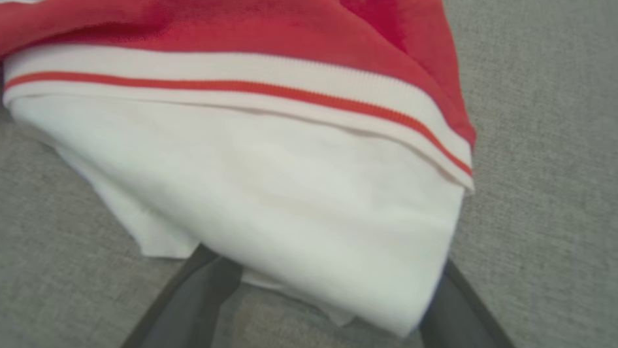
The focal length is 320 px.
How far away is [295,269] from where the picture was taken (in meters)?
0.078

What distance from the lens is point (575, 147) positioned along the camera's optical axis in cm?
12.0

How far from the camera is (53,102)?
100 mm

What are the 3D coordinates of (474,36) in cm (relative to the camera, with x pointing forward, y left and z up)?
(14.8, -7.7, 6.4)

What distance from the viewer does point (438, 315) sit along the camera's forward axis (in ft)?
0.230

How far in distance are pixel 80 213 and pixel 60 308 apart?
0.028 m

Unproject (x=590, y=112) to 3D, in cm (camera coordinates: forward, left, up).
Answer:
(12.9, -11.5, 2.5)

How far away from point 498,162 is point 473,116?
0.069 feet

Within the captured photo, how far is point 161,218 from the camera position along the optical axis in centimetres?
9.6

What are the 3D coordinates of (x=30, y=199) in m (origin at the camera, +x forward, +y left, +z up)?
(0.101, 0.091, -0.008)

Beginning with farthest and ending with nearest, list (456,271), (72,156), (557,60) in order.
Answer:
(557,60)
(72,156)
(456,271)

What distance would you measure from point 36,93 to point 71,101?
0.043 feet

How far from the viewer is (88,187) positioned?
0.104 metres

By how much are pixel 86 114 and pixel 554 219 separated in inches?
6.11

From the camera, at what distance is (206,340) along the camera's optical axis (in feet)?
0.239

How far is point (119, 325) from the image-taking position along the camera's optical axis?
3.37 inches

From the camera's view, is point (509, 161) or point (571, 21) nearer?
point (509, 161)

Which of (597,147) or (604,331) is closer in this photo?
(604,331)

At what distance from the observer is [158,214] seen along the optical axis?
96mm

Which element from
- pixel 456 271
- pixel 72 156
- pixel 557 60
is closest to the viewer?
pixel 456 271

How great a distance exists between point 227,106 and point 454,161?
0.075 meters

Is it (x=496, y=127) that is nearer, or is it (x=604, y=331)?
(x=604, y=331)

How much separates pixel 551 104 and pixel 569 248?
61mm
